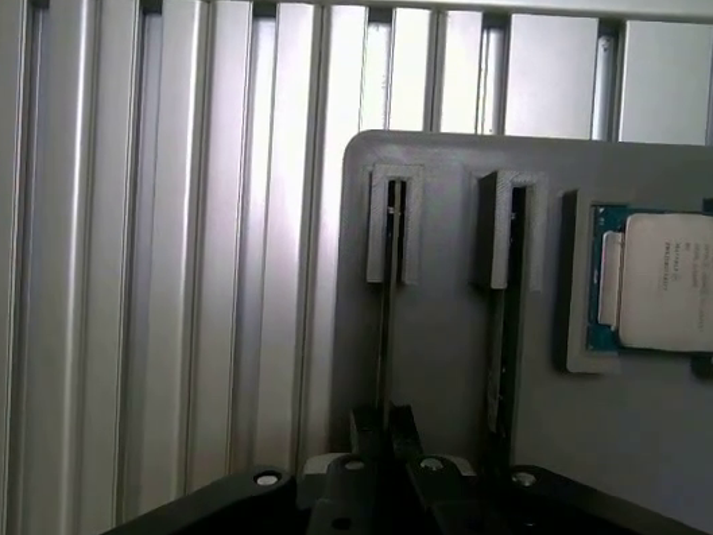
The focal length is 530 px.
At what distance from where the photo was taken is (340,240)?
182 millimetres

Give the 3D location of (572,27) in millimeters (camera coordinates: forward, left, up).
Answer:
(183, -74, 82)

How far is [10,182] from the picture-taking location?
7.22 inches

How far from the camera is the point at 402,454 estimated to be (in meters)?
0.120

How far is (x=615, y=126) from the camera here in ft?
0.606

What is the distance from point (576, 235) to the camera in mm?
168

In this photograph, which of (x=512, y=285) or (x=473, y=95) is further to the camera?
(x=473, y=95)

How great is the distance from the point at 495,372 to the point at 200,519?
0.109 m

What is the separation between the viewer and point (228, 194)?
18.4 centimetres

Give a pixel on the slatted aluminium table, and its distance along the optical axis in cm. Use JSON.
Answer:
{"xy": [111, 272], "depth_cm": 18.5}

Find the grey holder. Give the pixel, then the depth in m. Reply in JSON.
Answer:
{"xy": [446, 272], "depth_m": 0.179}

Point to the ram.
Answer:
(386,326)

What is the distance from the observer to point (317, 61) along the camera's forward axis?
18.4cm

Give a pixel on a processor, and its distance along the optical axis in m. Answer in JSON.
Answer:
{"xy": [673, 282], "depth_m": 0.165}

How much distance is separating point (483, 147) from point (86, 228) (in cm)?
14.1

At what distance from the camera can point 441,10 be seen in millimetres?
184

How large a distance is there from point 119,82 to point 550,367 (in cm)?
17.8

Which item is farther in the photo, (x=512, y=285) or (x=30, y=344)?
(x=30, y=344)

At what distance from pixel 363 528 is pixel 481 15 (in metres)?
0.168

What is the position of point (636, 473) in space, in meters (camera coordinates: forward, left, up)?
(0.181, -0.095, -0.070)

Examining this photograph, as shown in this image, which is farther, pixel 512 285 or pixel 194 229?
pixel 194 229
